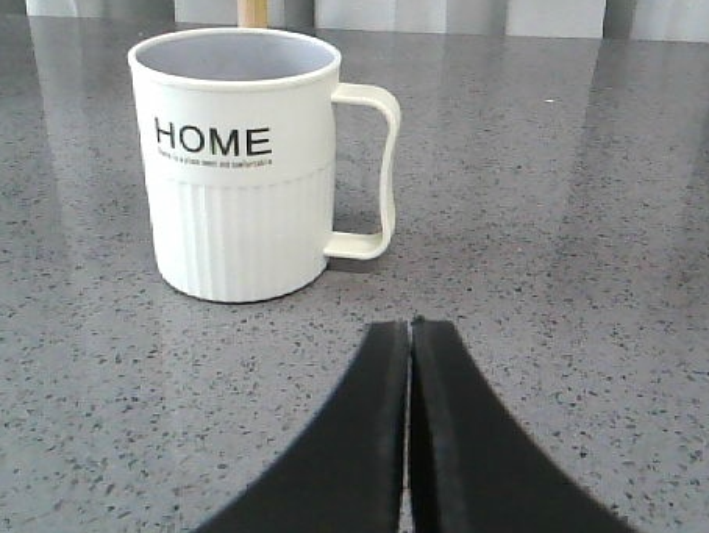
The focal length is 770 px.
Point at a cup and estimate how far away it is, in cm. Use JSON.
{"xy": [233, 100], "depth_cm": 27.8}
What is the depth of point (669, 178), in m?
0.460
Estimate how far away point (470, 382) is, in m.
0.093
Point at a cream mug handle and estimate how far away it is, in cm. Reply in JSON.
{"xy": [344, 244], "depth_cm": 34.3}
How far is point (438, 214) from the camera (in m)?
0.404
